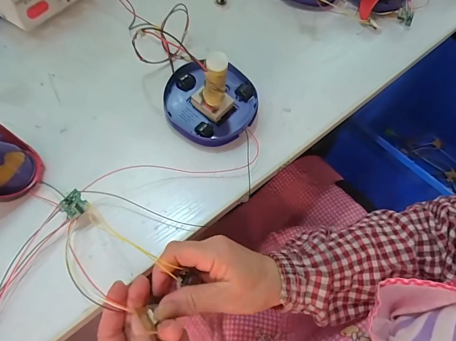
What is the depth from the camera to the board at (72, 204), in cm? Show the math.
Edge pixels: (66, 218), (87, 201)
Real size across the view ≈ 2.6 cm
Size in pixels = sqrt((87 - 66)^2 + (218 - 201)^2) = 27 px
Focal length ≈ 300 px
Distance from the camera = focal length * real size / size in pixels = 300 * 2.6 / 27 = 28.9 cm
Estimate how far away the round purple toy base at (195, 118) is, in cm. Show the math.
Edge pixels: (163, 104), (258, 104)
Real size across the view ≈ 11.4 cm
Size in pixels = 258 - 163 = 95 px
Distance from the camera = focal length * real size / size in pixels = 300 * 11.4 / 95 = 36.0 cm
